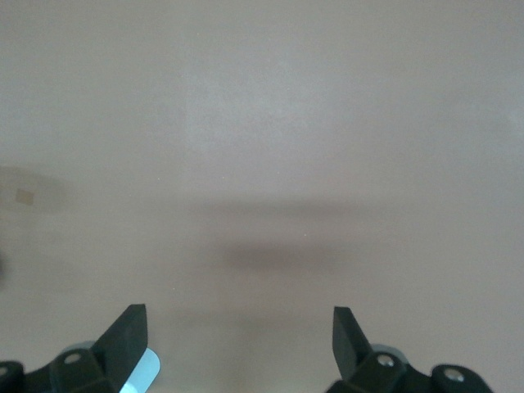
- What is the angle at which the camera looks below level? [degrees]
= 81
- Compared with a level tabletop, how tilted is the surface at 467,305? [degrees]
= 0
